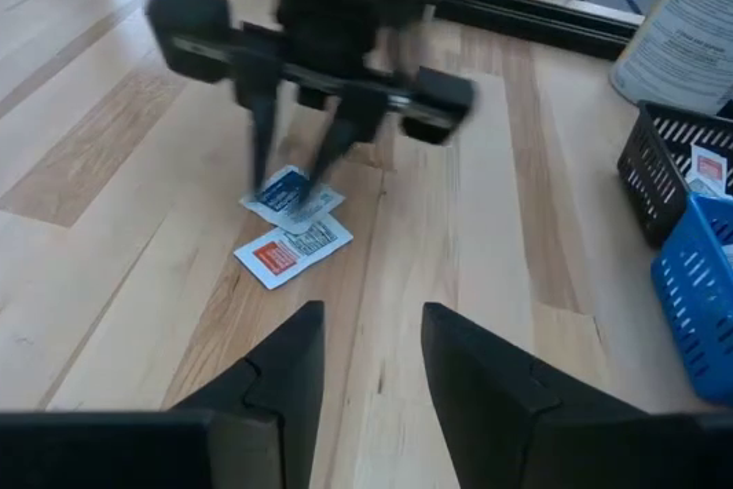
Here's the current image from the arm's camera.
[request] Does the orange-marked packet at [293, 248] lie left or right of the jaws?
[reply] The orange-marked packet at [293, 248] lies to the gripper's left.
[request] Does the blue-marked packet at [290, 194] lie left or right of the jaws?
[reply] The blue-marked packet at [290, 194] lies to the gripper's left.
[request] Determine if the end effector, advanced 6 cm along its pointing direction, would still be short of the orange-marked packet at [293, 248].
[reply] yes
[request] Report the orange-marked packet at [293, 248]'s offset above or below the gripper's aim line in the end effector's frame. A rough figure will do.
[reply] The up/down offset of the orange-marked packet at [293, 248] from the tool axis, in the end effector's frame, is 4 cm down.
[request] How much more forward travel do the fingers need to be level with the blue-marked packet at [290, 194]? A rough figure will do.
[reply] Only counting the approach direction, the blue-marked packet at [290, 194] is forward of the fingertip plane by 18 cm.
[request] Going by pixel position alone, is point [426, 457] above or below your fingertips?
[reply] Point [426, 457] appears below the fingertips in the image.
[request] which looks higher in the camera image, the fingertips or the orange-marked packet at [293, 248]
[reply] The orange-marked packet at [293, 248] is higher in the camera image.
